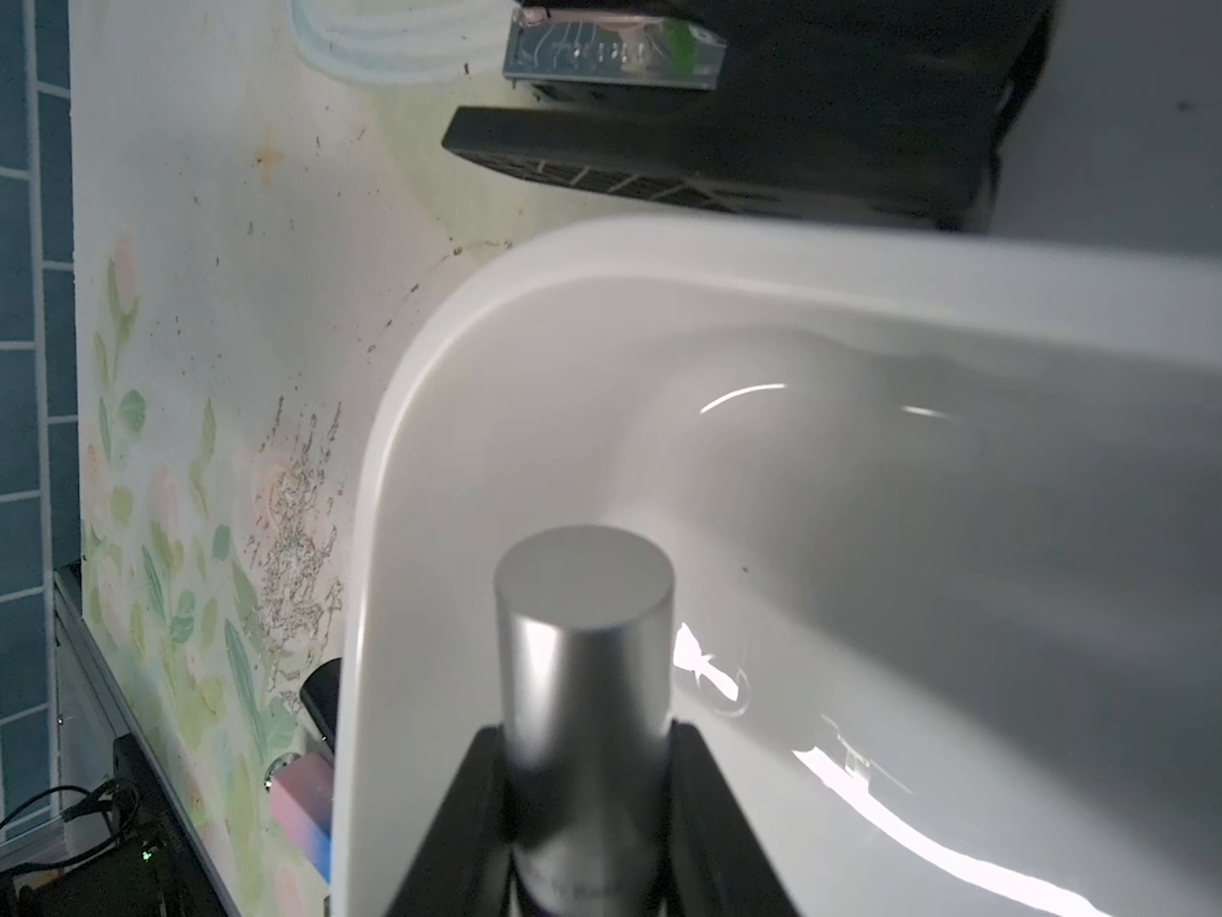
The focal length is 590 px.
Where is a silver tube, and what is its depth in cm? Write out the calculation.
Position in the image: (585, 582)
Endpoints: (504, 721), (668, 721)
Span in the image = 668 − 504 = 164 px
True span ≈ 2.0 cm
Distance from the camera = focal length × true span / span in the image = 590 × 2.0 / 164 = 7.2 cm
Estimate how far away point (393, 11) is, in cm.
18.5
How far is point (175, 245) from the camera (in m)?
0.306
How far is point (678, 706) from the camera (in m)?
0.137
